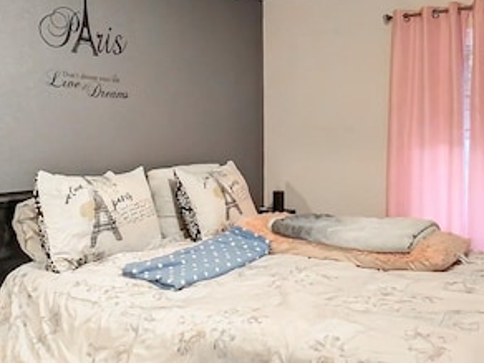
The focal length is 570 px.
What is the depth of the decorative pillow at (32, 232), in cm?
254.5
